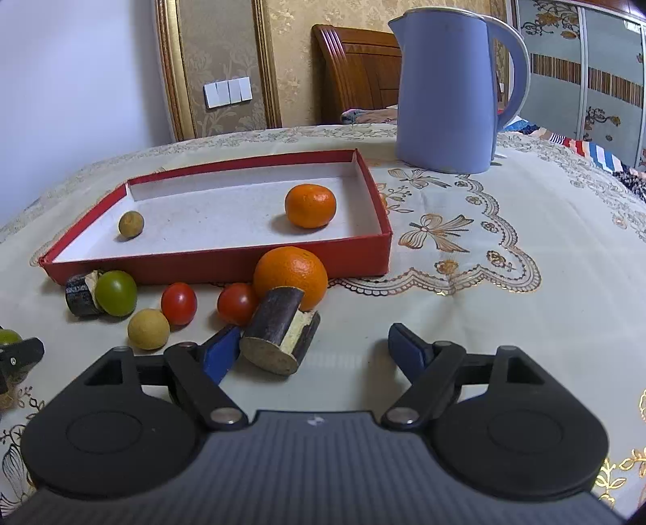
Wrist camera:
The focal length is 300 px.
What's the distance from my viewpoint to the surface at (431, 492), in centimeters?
3.5 centimeters.
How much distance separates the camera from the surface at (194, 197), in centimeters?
34.9 centimeters.
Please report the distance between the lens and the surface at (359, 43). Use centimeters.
110.4 centimeters.
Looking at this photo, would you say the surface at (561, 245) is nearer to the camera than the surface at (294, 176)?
Yes.
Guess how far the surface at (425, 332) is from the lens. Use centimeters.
16.2 centimeters.
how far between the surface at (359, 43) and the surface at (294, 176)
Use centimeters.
116.9 centimeters.
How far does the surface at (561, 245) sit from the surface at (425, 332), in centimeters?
18.6 centimeters.
